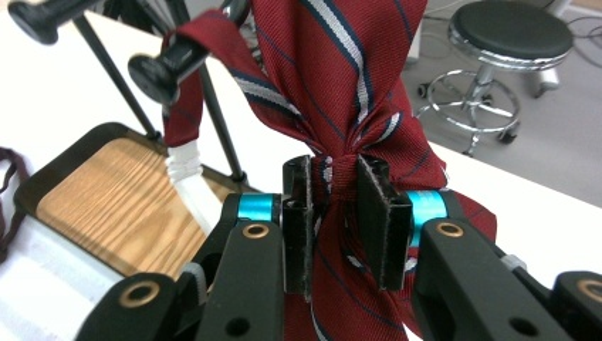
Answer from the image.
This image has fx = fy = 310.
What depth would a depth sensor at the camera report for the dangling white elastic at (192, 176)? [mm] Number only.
105
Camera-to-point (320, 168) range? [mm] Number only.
98
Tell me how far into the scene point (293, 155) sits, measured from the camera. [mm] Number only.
296
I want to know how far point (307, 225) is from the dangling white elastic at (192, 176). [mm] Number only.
49
